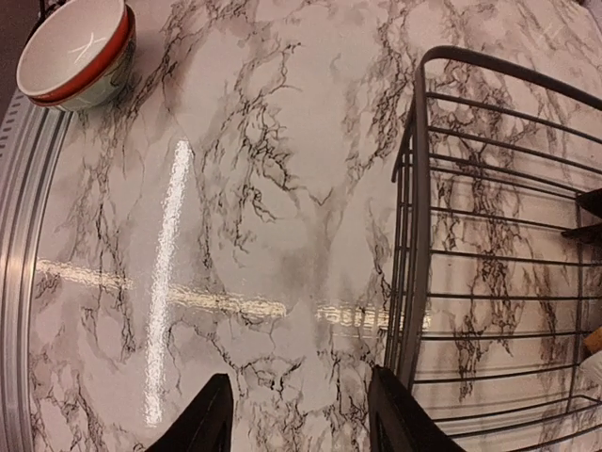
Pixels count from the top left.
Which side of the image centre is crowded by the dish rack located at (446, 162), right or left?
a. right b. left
a
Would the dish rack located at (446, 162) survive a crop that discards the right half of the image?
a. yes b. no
b
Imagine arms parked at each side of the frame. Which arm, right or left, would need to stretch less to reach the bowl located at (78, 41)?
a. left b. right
a
